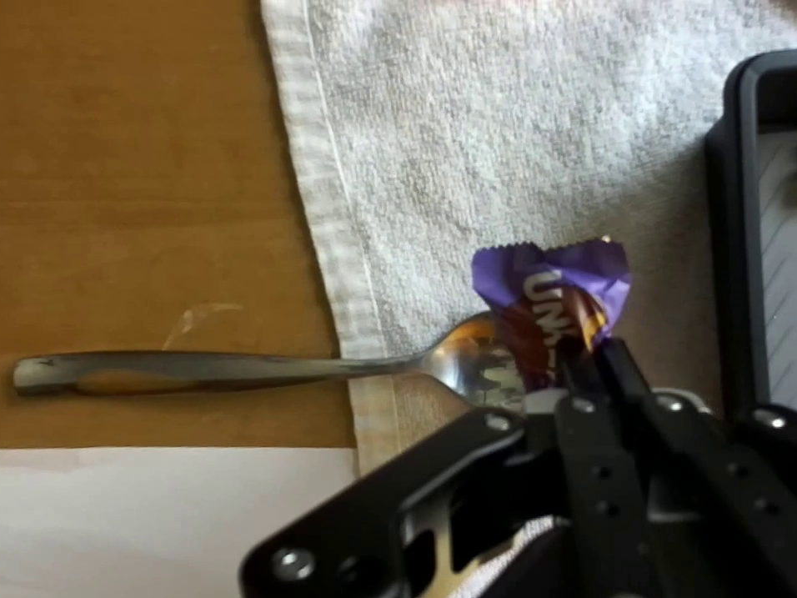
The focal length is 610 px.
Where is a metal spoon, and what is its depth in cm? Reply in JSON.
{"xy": [468, 361], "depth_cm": 22.1}
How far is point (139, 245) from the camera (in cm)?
21.7
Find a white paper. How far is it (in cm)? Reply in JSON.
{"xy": [112, 524], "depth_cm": 22.4}
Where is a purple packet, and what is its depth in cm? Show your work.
Location: (553, 290)
Edges: (496, 321), (624, 303)
Size in pixels = √((624 − 496)² + (321 − 303)²) = 129 px
Physical size ≈ 3.6 cm
Distance = focal length × physical size ÷ size in pixels = 610 × 3.6 ÷ 129 = 17.0 cm
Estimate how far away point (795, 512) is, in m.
0.088
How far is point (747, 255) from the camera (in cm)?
18.3
